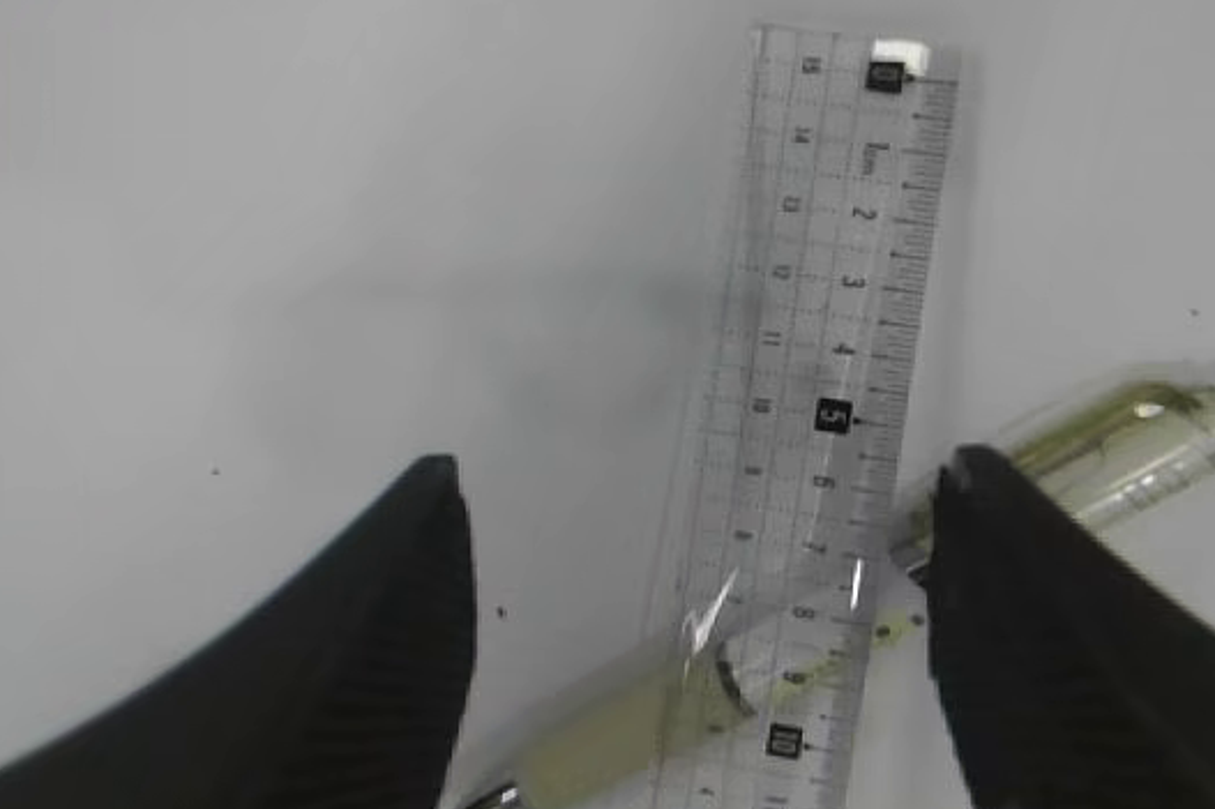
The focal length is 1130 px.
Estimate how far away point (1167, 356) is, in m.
0.170
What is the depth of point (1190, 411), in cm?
16.6
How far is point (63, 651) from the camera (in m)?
0.190
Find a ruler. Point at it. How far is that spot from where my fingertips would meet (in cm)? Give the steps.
Where the fingertips would meet: at (697, 484), depth ≈ 12.1 cm
Ruler: at (803, 399), depth ≈ 17.1 cm
Ahead = object depth − fingertip depth = 17.1 − 12.1 = 5.0 cm
Right of the fingertips ≈ 1.6 cm
Down from the fingertips ≈ -0.2 cm
Distance = √(ahead² + right² + down²) = √(5.0² + 1.6² + (-0.2)²) = 5.3 cm
